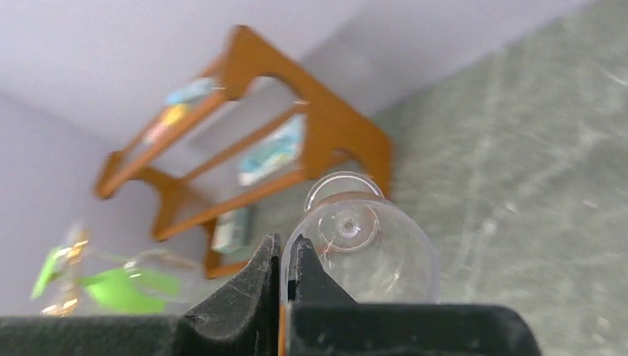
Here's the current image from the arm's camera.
I'd like the distance from the camera to pixel (477, 55). (in cm) No need to be exact. Write numbers in words.
Answer: Sixty centimetres.
how far away is pixel (21, 312) from the camera in this shot
(in cm) No need to be exact. Write numbers in words.
Answer: Seventy-four centimetres.
Which one is more in the foreground, pixel (268, 55) or pixel (230, 230)?
Answer: Pixel (268, 55).
